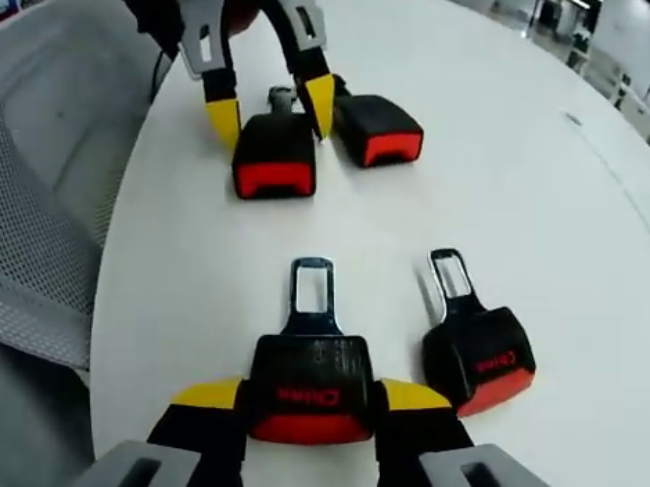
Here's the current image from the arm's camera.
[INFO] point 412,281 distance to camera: 16 cm
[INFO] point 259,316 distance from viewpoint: 15 cm
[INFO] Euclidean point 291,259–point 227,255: 4 cm
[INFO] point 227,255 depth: 16 cm
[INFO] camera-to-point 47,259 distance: 13 cm
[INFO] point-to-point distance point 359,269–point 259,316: 6 cm
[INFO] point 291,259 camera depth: 17 cm
